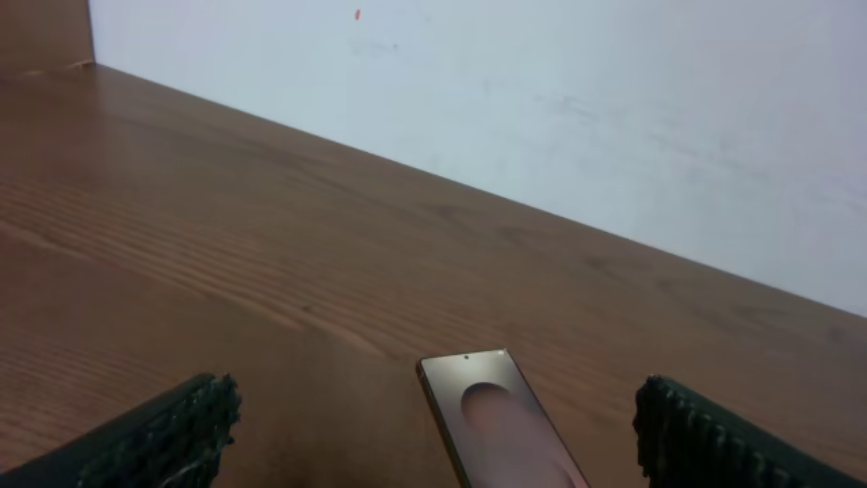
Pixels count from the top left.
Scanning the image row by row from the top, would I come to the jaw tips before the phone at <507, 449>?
Yes.
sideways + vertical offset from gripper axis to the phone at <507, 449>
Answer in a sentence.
The gripper should go 4.4 cm right and 16.0 cm down.
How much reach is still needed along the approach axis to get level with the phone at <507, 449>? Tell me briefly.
11.7 cm or so.
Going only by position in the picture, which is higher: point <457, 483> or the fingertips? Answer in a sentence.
In the picture, the fingertips appear higher than point <457, 483>.
